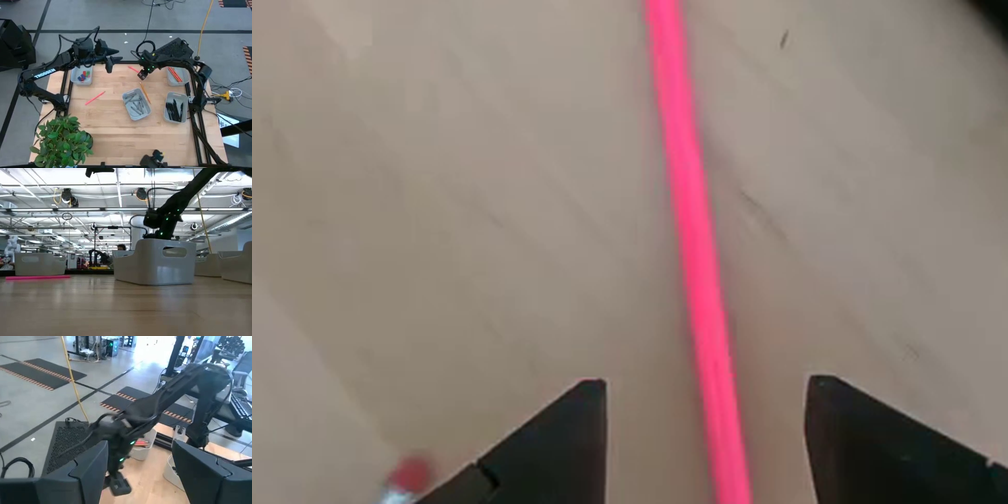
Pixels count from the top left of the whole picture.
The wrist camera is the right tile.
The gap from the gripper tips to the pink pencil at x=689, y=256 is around 4.3 cm.
